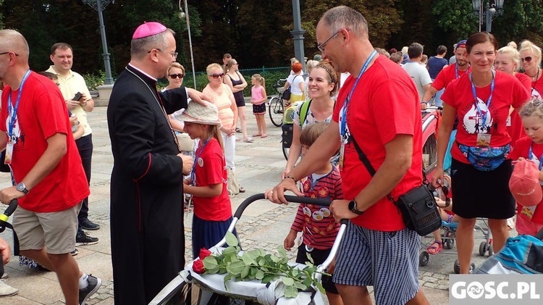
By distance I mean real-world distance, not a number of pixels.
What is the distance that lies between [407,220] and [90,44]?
1538 inches

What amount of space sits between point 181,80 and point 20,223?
2849mm

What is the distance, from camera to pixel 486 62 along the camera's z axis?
3662mm

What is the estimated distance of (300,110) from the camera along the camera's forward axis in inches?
198

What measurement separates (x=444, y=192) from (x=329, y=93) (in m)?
1.37

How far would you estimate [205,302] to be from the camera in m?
2.47

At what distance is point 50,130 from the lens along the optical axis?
3.36 meters

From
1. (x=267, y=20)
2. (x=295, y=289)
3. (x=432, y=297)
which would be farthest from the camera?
(x=267, y=20)

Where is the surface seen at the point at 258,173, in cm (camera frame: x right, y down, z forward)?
(-22, 35, 866)

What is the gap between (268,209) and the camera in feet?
21.4

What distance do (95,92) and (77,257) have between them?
24081 mm

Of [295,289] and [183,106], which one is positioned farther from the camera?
[183,106]

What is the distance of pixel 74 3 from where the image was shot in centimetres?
3769

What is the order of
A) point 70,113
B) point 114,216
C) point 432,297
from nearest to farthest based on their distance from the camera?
point 114,216 < point 432,297 < point 70,113

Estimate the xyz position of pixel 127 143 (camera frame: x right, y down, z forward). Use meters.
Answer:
(-0.77, -0.05, 2.84)

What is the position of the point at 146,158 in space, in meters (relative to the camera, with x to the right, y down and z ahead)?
(-0.67, 0.03, 2.83)

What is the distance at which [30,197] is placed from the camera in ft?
11.7

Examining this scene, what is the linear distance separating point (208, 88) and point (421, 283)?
14.3 feet

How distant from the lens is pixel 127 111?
2.87 metres

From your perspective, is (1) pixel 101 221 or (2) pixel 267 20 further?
(2) pixel 267 20

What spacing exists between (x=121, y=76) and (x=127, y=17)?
3315 centimetres

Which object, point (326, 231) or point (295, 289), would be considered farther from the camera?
point (326, 231)

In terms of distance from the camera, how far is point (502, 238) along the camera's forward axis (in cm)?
393
